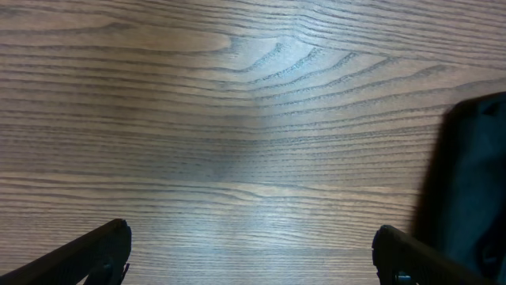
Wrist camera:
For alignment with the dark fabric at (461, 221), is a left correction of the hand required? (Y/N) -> N.
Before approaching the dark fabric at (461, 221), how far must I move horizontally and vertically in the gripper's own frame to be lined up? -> Right by 193 millimetres / down by 97 millimetres.
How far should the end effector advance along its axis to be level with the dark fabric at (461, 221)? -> 110 millimetres.
